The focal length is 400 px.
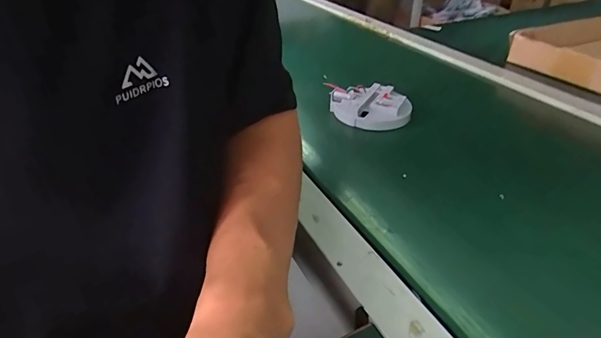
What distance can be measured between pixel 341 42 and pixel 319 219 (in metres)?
0.86

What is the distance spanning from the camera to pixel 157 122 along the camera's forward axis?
8.25 inches

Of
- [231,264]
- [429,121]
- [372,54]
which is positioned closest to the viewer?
[231,264]

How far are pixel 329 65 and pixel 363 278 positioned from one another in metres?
0.93

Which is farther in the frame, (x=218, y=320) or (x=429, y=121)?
(x=429, y=121)

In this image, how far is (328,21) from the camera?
115.2cm

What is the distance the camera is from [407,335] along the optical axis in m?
0.26

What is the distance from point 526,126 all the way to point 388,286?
1.672 ft

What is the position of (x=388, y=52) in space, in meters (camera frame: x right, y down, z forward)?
(0.210, -0.277, 0.944)

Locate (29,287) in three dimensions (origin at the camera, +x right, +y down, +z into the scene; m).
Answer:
(-0.135, 0.059, 0.197)

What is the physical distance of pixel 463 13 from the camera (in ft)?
6.07

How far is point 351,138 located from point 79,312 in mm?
387

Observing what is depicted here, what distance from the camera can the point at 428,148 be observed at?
0.88m

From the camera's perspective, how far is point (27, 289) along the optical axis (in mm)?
196

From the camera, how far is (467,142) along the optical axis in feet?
2.56

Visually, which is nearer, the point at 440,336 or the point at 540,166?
the point at 440,336

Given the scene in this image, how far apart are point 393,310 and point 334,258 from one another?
6.1 centimetres

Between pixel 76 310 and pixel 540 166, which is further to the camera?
pixel 540 166

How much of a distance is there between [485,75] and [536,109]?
95mm

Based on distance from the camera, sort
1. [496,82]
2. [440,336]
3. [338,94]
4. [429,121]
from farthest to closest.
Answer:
[429,121]
[496,82]
[338,94]
[440,336]

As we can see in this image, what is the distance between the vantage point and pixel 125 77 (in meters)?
0.19

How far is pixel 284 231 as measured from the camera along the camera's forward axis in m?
0.28

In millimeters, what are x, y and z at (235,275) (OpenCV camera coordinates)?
(-38, 61, 229)
